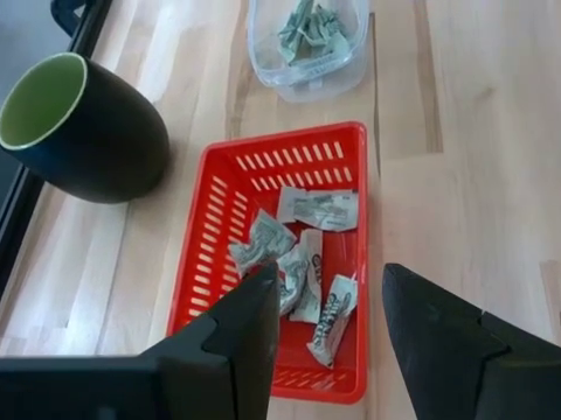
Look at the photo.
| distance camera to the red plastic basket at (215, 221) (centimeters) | 25.8 |
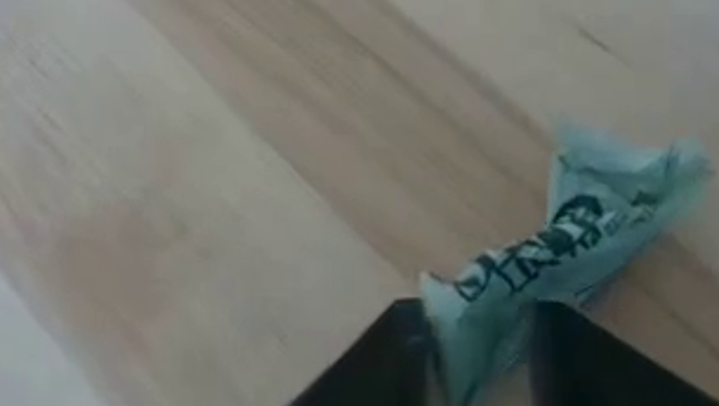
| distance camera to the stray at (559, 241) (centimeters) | 10.3 |
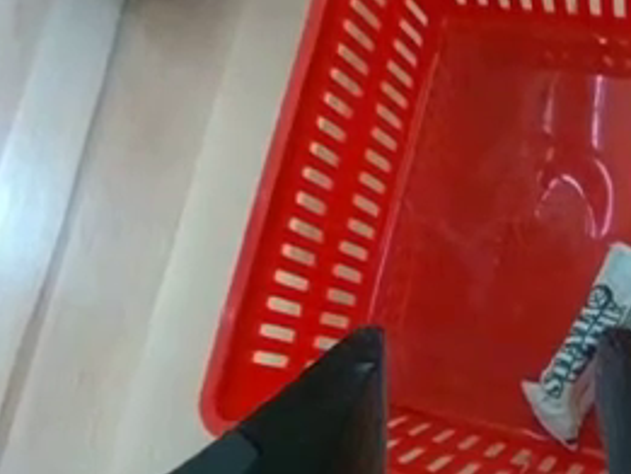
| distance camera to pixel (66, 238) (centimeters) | 29.5 |
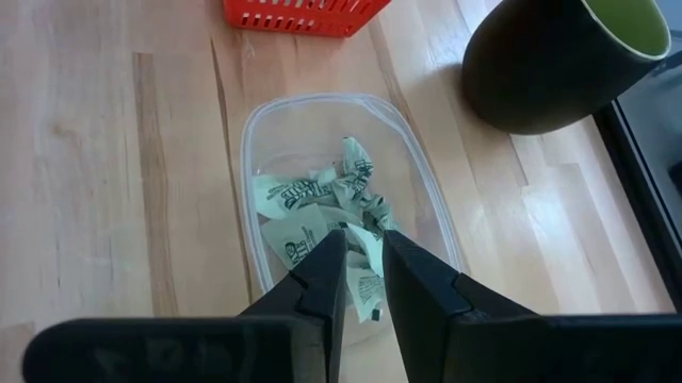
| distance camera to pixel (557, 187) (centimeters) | 29.5 |
